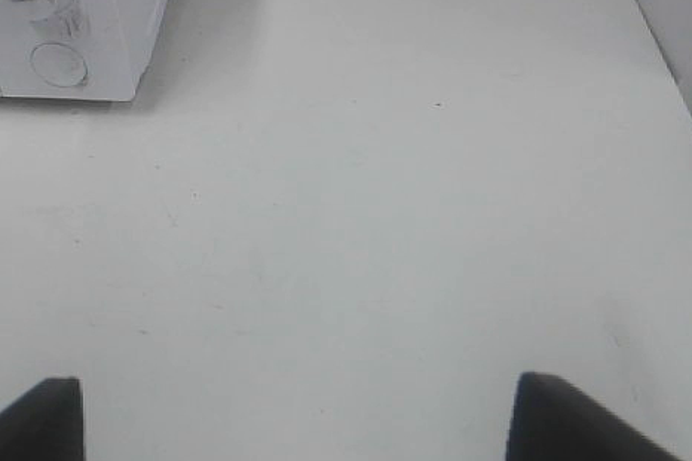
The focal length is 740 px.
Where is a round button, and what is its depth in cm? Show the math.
Location: (57, 64)
Edges: (31, 65), (85, 65)
Size in the image = 85 - 31 = 54 px
Physical size: about 3.6 cm
Distance = focal length * physical size / size in the image = 740 * 3.6 / 54 = 49.3 cm
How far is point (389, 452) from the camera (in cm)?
37.0
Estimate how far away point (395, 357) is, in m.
0.406
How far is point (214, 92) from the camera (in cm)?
55.4
